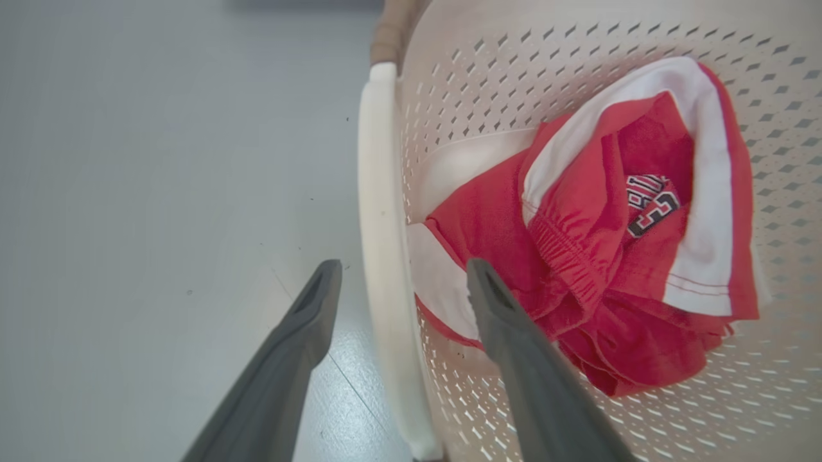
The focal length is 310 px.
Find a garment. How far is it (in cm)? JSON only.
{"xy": [606, 219], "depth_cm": 16.4}
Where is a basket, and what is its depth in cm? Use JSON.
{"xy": [498, 66], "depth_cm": 17.2}
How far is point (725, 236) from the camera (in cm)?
16.3
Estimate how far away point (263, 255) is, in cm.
25.8
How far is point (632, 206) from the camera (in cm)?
18.7
